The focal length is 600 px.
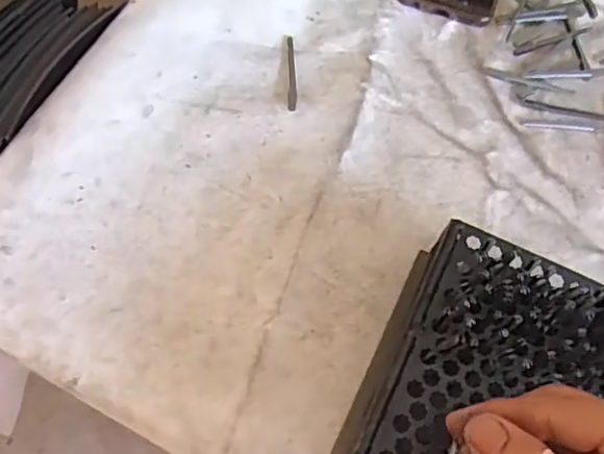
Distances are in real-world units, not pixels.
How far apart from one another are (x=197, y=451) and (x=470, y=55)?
1.117ft

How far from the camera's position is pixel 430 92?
443mm

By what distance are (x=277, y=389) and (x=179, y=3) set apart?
29.4 centimetres

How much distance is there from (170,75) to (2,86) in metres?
0.11

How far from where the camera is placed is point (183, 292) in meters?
0.36

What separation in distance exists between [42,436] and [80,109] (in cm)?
66.1

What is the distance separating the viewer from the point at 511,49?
467 millimetres

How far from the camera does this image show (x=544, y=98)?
451 millimetres

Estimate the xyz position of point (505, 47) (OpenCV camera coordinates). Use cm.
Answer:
(15.7, -13.9, 46.7)

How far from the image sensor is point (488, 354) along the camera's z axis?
0.972 ft

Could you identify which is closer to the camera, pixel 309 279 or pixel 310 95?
pixel 309 279

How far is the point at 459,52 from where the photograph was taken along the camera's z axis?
1.517 feet

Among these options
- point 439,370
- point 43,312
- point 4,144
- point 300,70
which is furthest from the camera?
point 300,70

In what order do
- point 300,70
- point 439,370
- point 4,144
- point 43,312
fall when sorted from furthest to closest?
point 300,70
point 4,144
point 43,312
point 439,370

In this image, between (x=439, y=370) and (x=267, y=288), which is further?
(x=267, y=288)

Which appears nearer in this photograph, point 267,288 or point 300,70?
point 267,288

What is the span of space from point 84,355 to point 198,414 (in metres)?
0.07

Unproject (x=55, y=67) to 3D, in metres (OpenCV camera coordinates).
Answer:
(-0.172, -0.111, 0.421)

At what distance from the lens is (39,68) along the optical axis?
16.49 inches

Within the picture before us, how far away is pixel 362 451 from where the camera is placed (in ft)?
0.90

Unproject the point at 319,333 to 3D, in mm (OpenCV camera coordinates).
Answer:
(10, 63, 359)

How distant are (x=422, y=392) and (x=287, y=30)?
11.52 inches

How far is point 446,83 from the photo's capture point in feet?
1.47
